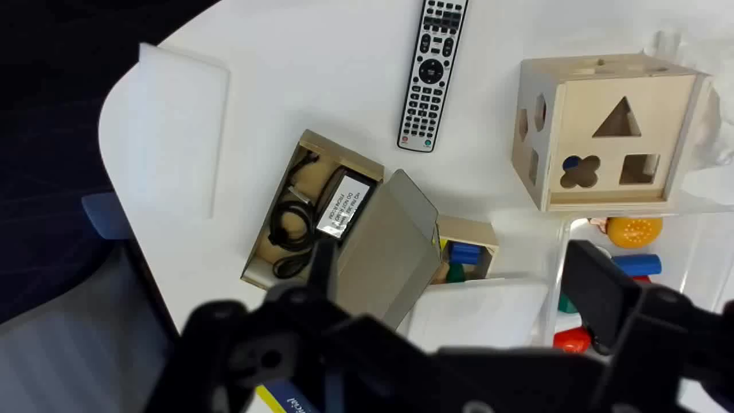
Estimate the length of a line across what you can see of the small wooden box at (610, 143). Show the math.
True size ≈ 18.3 cm
Endpoints: (610, 210), (611, 55)
Apparent size = √((611 − 610)² + (210 − 55)²) = 155 px
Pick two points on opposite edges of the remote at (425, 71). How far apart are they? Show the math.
True size ≈ 4.8 cm
Endpoints: (411, 69), (449, 77)
Apparent size = √((449 − 411)² + (77 − 69)²) = 39 px
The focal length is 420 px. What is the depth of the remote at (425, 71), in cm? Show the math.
Distance from the camera = focal length × true size / apparent size = 420 × 4.8 / 39 = 51.7 cm
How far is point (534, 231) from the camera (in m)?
0.633
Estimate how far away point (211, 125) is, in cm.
59.8
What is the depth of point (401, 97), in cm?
55.5
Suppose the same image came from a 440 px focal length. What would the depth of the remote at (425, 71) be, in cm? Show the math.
Distance from the camera = focal length × true size / apparent size = 440 × 4.8 / 39 = 54.2 cm
